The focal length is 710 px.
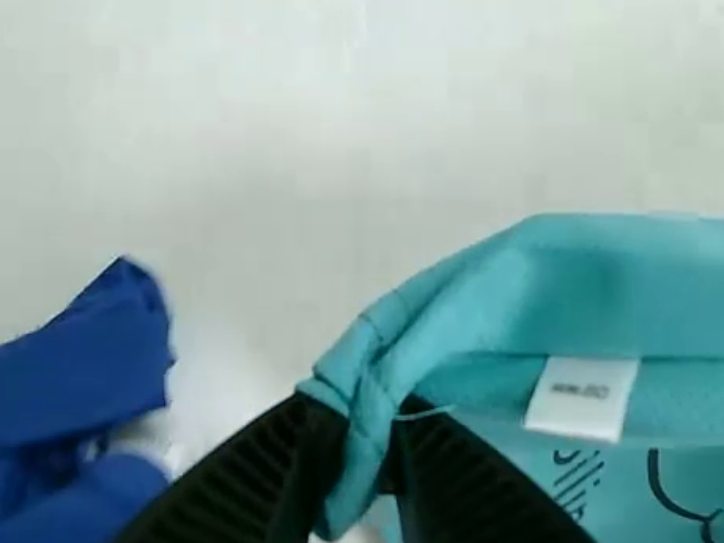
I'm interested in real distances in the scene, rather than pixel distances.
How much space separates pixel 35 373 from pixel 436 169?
17.8 cm

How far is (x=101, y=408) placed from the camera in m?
0.263

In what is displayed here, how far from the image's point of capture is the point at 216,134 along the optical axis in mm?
324

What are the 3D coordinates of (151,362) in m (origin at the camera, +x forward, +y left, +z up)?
(0.275, 0.080, -0.035)

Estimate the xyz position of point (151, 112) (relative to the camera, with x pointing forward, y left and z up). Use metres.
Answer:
(0.332, 0.095, 0.072)

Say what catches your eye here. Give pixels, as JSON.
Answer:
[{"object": "small white sewn-in label", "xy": [584, 395]}]

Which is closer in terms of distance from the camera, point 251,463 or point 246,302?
point 251,463

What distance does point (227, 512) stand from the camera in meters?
0.096

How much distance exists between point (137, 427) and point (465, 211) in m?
0.155

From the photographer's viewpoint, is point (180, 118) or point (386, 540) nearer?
point (386, 540)

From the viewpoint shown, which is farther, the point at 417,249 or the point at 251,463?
the point at 417,249

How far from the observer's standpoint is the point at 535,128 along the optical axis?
30.1 cm

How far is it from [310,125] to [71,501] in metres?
0.178

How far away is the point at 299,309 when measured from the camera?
0.974ft

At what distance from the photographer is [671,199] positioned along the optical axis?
0.283 meters

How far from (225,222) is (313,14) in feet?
0.344

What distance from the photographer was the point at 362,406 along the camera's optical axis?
0.418 feet

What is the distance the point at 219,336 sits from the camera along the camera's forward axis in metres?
0.299
